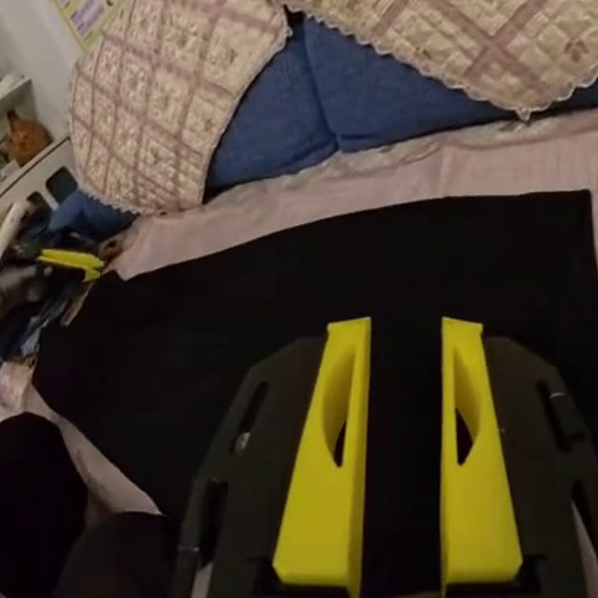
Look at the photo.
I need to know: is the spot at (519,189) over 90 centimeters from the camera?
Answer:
no
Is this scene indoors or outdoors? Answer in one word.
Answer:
Indoors
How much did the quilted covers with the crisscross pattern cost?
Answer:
The photo can't tell me what the quilted covers cost.
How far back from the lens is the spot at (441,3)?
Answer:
54.2 centimeters
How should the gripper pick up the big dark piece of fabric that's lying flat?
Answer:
Pinch it gently near an edge or corner and lift slowly so that it doesn't bunch up or drag the cover beneath it.
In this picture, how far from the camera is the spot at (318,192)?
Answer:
77.9 centimeters
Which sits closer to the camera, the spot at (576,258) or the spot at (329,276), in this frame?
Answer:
the spot at (576,258)
